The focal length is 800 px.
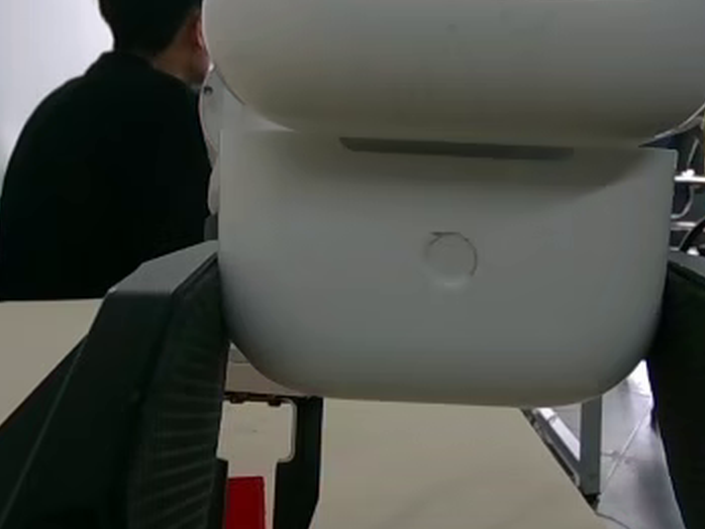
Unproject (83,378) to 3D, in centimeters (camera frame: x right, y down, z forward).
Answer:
(-2.3, 1.0, 7.0)

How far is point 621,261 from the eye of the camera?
0.085 meters

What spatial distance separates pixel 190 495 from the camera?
78 mm

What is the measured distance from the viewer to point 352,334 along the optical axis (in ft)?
0.290

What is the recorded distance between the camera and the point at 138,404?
0.067 meters

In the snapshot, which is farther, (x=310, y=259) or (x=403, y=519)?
(x=403, y=519)

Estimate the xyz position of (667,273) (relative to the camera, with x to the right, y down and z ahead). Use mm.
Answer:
(37, 1, 91)

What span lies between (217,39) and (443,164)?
2.7 cm

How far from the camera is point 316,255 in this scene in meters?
0.087

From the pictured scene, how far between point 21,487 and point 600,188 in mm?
61

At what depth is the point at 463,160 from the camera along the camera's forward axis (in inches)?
3.31

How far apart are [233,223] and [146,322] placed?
17 millimetres

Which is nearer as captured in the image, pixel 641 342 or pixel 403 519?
pixel 641 342

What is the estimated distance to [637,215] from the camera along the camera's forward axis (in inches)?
3.28

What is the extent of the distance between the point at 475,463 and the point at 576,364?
0.354 meters

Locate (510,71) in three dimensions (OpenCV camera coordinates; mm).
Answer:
(14, -18, 72)

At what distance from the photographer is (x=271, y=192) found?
0.284 feet

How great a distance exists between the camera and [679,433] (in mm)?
87

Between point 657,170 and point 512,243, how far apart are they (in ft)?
0.056

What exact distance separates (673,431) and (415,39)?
52 millimetres

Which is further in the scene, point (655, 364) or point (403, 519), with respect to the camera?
point (403, 519)
